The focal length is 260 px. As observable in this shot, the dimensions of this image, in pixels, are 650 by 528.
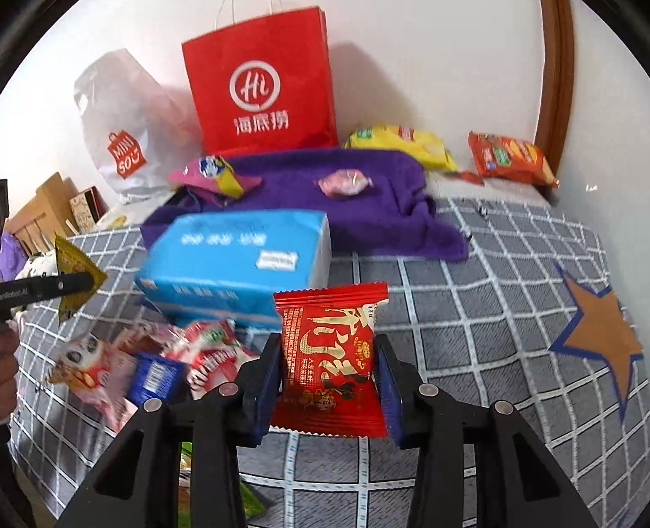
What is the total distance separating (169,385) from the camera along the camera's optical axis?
137 mm

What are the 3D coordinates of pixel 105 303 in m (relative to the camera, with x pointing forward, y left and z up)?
(0.228, 0.266, -0.045)

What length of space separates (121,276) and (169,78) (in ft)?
1.485

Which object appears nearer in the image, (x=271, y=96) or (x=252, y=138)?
(x=271, y=96)

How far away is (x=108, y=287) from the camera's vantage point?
248 mm

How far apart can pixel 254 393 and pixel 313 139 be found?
1.258 feet

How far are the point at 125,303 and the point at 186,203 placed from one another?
17.3 centimetres

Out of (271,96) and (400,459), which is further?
(271,96)

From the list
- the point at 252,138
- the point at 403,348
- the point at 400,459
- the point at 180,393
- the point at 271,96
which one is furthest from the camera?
the point at 252,138

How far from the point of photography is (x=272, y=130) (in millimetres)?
371

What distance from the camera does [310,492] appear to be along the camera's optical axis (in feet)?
0.345

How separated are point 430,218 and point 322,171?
0.215 metres

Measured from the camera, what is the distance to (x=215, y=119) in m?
0.362

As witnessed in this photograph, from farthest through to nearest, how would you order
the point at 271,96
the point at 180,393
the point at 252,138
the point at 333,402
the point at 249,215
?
the point at 252,138
the point at 271,96
the point at 249,215
the point at 180,393
the point at 333,402

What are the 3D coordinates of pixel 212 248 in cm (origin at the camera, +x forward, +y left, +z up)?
(18.3, 8.4, 1.2)

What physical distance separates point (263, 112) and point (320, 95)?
0.308 ft

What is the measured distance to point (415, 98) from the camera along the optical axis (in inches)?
16.07

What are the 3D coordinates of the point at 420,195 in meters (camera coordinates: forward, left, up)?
(0.248, -0.098, 0.072)

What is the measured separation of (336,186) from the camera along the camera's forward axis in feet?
1.022

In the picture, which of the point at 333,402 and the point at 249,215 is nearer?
the point at 333,402

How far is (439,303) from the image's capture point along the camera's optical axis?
20.0 centimetres

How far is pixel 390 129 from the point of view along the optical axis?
40.6cm

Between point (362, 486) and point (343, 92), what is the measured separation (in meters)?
0.552
